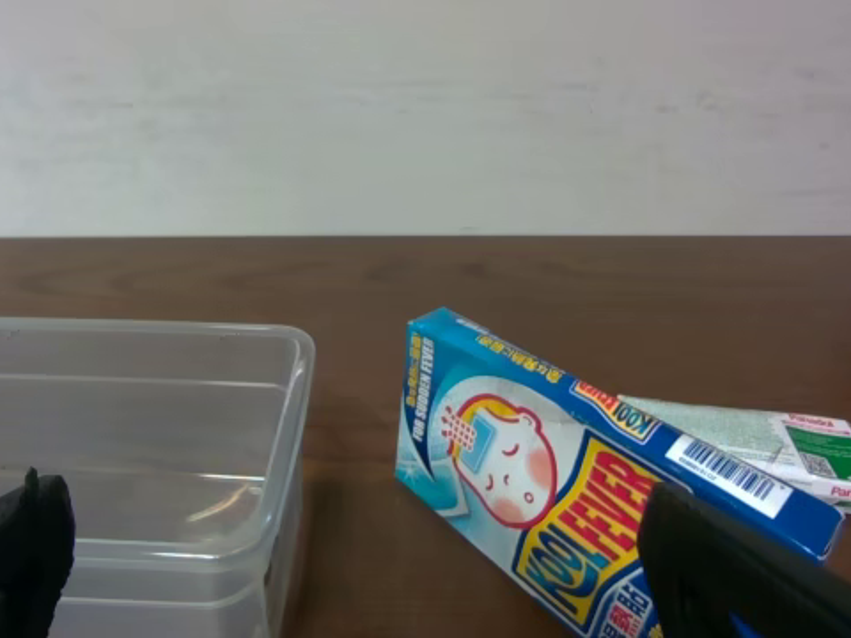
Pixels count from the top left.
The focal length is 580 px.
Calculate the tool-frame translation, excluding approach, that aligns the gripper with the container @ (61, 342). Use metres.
left: 0.157 metres, then down: 0.067 metres
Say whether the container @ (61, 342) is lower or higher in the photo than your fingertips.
higher
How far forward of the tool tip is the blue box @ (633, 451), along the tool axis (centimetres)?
9.3 centimetres
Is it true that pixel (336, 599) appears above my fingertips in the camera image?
no
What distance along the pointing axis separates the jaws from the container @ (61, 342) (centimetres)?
19.7 centimetres
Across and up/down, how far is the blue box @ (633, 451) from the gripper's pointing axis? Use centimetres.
right: 9.8 centimetres, then down: 5.6 centimetres
